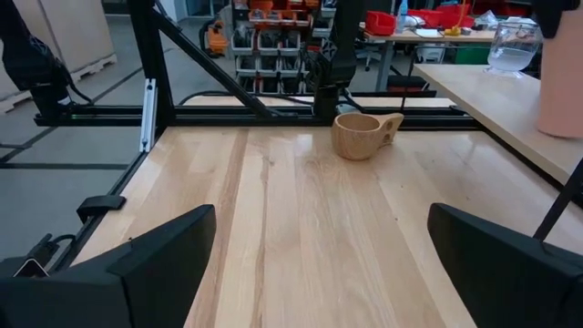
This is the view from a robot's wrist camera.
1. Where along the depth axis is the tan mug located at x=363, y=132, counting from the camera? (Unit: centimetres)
Around 51.8 cm.
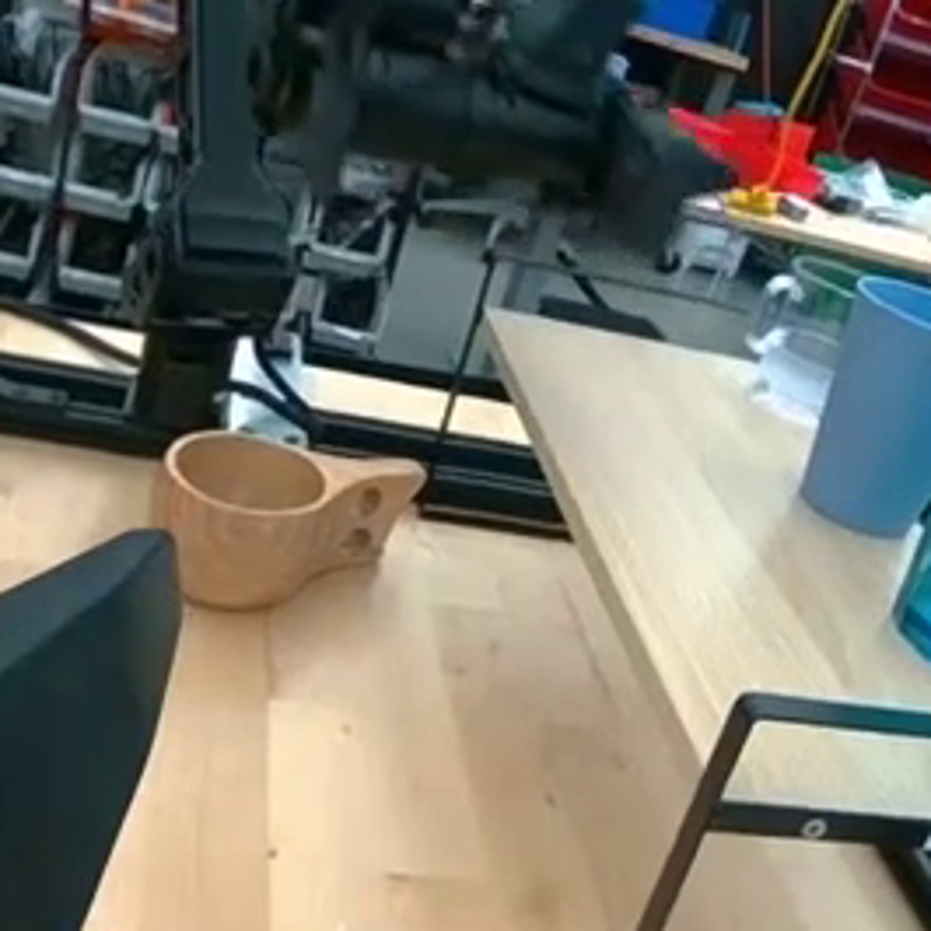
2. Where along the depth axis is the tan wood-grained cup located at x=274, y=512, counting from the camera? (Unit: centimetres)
Around 55.9 cm.
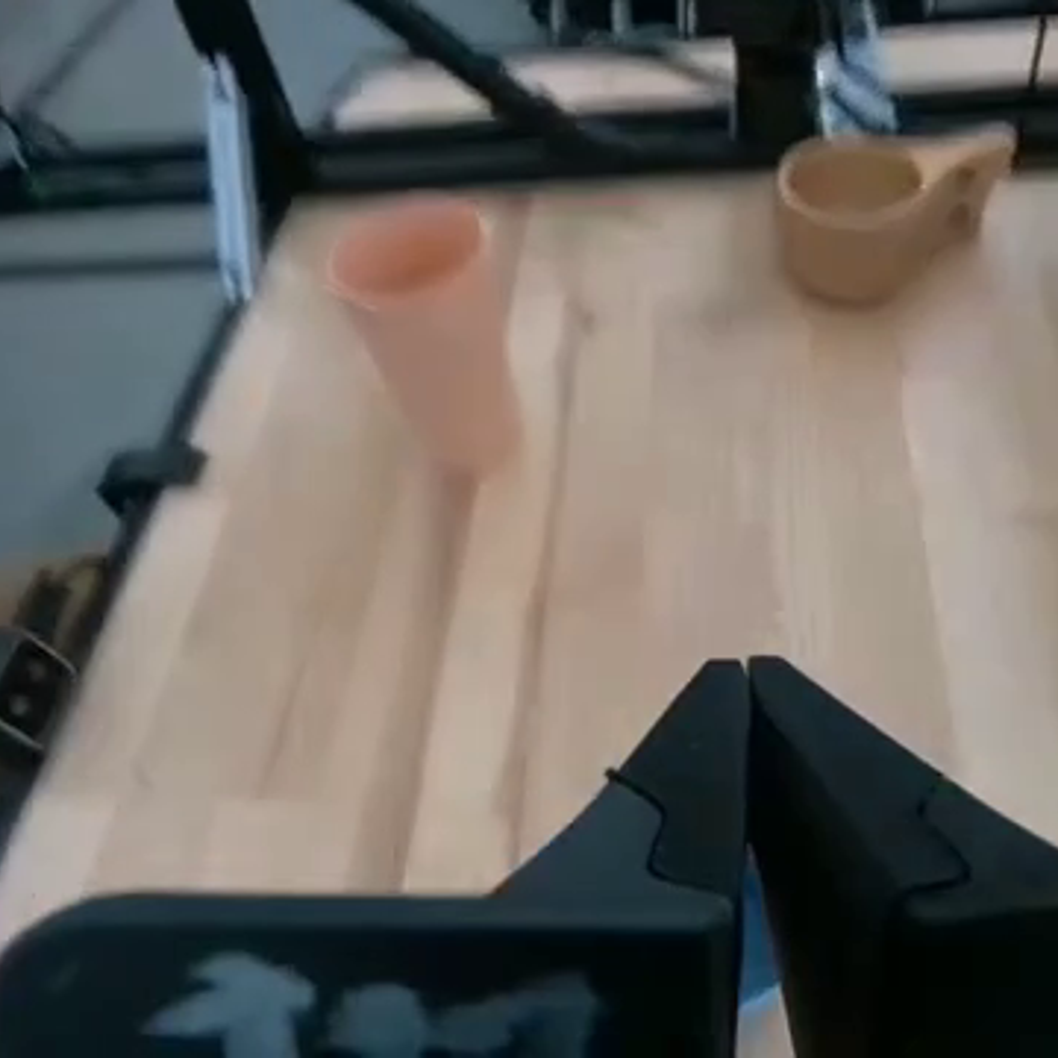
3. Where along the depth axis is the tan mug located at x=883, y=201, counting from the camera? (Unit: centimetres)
Around 57.4 cm.
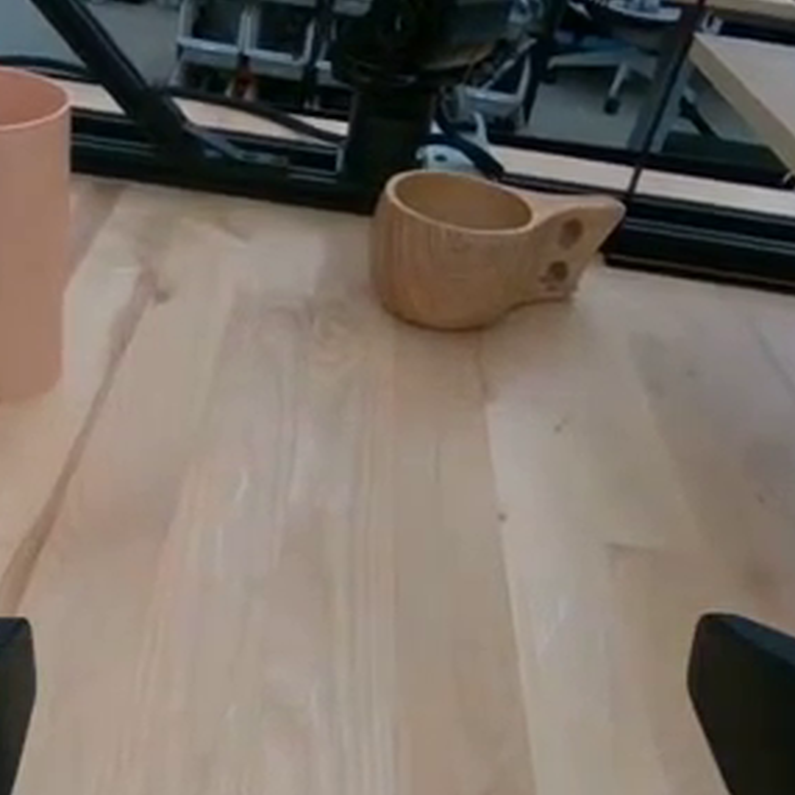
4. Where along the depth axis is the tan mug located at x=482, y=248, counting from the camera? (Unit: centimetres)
Around 47.9 cm.
